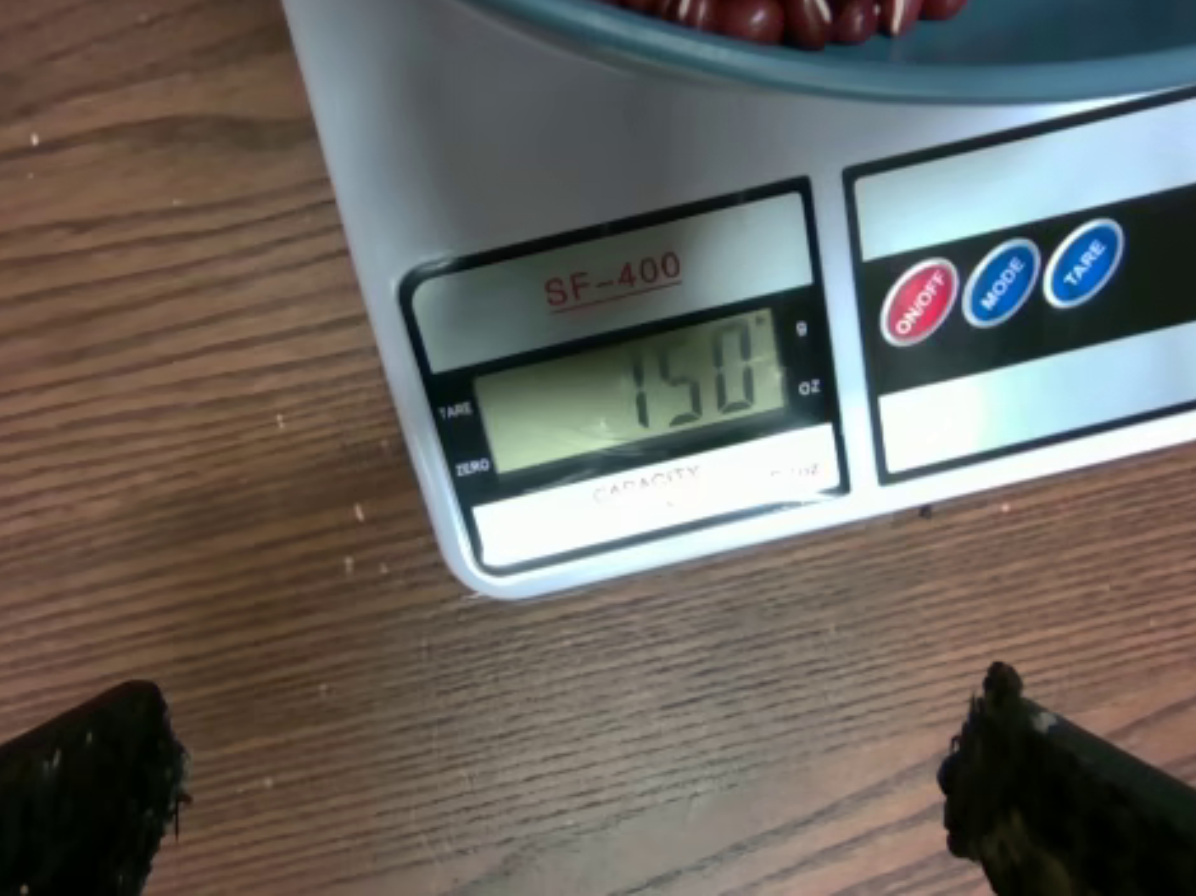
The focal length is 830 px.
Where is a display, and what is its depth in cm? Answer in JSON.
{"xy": [690, 378], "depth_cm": 14.1}
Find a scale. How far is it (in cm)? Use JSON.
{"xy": [769, 314], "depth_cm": 13.9}
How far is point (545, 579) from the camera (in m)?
0.151
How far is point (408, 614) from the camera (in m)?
0.166
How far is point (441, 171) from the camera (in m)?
0.129
